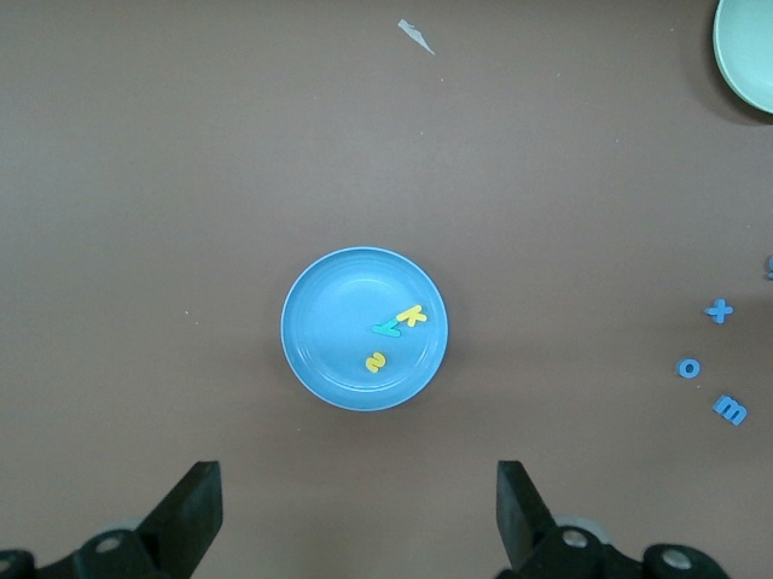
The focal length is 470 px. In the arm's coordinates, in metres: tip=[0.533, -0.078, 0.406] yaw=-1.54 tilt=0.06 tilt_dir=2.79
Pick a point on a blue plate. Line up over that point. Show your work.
Blue plate: at (353, 290)
Where the gripper would land: (389, 298)
Error right in the image: about -0.044 m
Error up in the image: about 0.010 m
Image right, in the arm's axes = (cos(yaw), sin(yaw)) = (cos(-1.54), sin(-1.54)) = (0.031, -1.000)
Image up, in the arm's axes = (-sin(yaw), cos(yaw)) = (1.000, 0.031)
Move = error right * image right + error up * image up = -0.044 * (0.031, -1.000) + 0.010 * (1.000, 0.031) = (0.009, 0.044) m
Target = tip + move = (0.533, -0.078) + (0.009, 0.044) = (0.542, -0.034) m
Distance to move = sqrt(0.009^2 + 0.044^2) = 0.045 m
Lined up already (within 0.02 m)? 0.045 >= 0.02, so no
